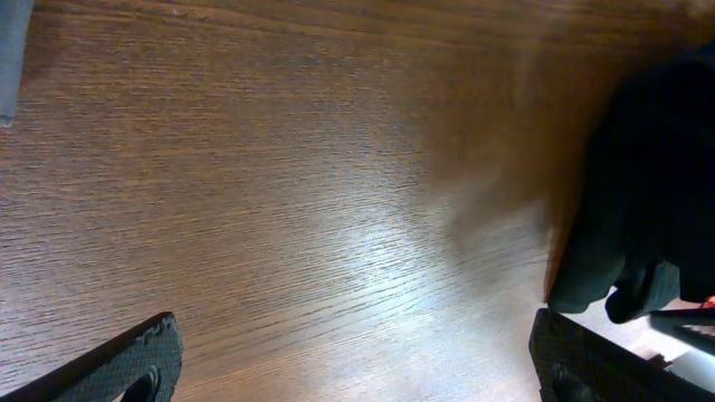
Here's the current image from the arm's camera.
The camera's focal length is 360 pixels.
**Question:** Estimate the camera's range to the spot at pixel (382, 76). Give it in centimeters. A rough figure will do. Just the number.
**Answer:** 16

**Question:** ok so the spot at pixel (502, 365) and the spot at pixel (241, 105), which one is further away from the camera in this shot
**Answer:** spot at pixel (502, 365)

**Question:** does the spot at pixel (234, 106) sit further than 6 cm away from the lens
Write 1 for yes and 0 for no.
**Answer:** 1

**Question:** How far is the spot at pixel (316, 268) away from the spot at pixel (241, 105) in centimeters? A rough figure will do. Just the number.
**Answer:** 9

